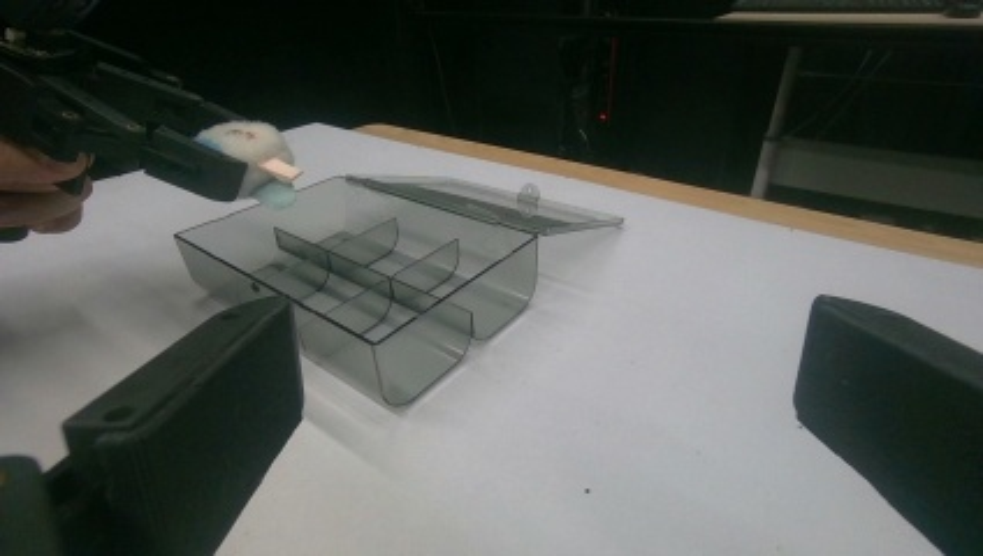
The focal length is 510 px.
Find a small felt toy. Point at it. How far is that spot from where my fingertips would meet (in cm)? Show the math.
Where the fingertips would meet: at (530, 307), depth ≈ 11.2 cm
Small felt toy: at (251, 142), depth ≈ 25.4 cm
Forward = object depth − fingertip depth = 25.4 − 11.2 = 14.2 cm
Right of the fingertips ≈ -13.0 cm
Down from the fingertips ≈ -7.5 cm
Total distance = √(forward² + right² + down²) = √(14.2² + (-13.0)² + (-7.5)²) = 20.7 cm
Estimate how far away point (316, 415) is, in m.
0.232
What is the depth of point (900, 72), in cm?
157.8
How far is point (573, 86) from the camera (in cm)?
174.7
